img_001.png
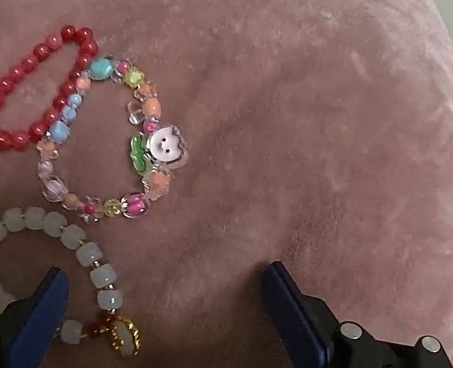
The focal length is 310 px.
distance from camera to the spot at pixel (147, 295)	4.6 inches
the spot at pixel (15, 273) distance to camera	4.0 inches
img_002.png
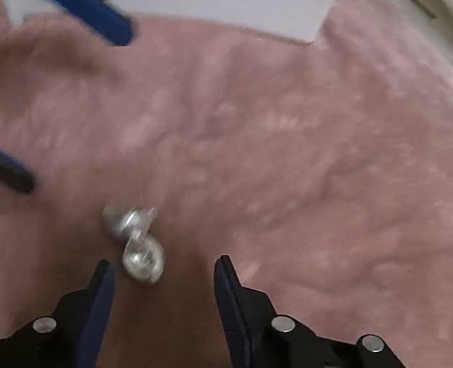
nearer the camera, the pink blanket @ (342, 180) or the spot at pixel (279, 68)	The pink blanket @ (342, 180)
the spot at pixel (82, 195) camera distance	5.5 inches
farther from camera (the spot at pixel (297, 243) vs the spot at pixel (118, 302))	The spot at pixel (297, 243)
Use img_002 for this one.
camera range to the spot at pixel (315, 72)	9.4 inches
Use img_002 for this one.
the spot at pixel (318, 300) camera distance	5.7 inches
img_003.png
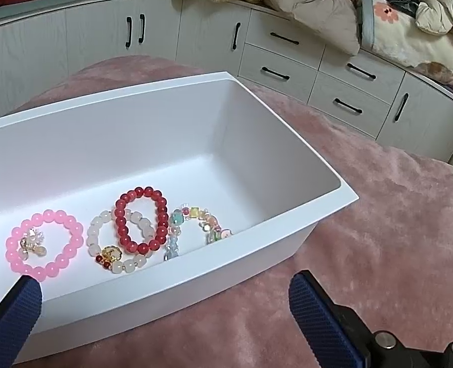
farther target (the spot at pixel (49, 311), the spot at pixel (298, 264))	The spot at pixel (298, 264)
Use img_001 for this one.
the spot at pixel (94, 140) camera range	5.2 inches
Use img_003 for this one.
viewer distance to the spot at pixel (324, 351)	3.1 inches
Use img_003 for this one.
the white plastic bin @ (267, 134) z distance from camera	11.0 inches
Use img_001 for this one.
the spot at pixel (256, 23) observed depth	6.1 inches
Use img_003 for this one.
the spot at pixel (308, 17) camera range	41.2 inches
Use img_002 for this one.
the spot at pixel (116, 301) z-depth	4.8 inches
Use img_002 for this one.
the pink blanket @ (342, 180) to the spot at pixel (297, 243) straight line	2.3 inches
